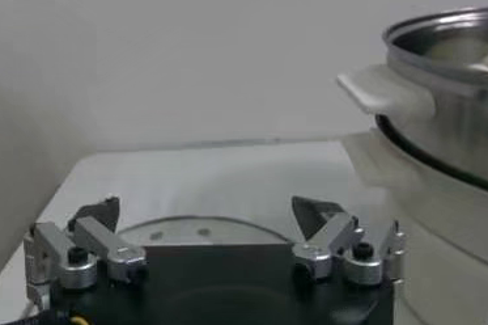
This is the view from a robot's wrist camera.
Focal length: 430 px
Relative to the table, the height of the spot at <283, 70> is 11.6 cm.
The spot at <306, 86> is 8.7 cm above the table.
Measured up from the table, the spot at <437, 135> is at 17.0 cm.
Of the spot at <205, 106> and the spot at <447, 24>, the spot at <205, 106> is lower.
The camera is 29.9 cm above the table.
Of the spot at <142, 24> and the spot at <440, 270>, the spot at <142, 24> is higher.
